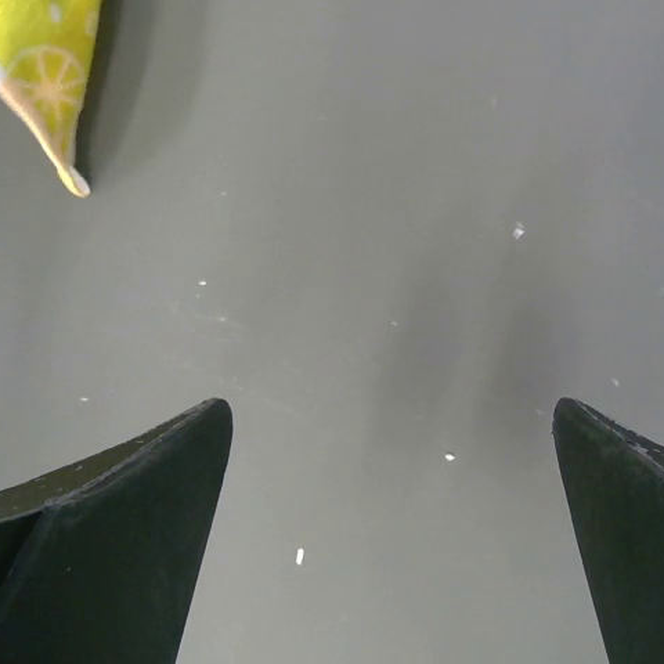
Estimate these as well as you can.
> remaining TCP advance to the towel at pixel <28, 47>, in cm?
about 18.5cm
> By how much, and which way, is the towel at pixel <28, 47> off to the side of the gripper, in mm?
left 172mm
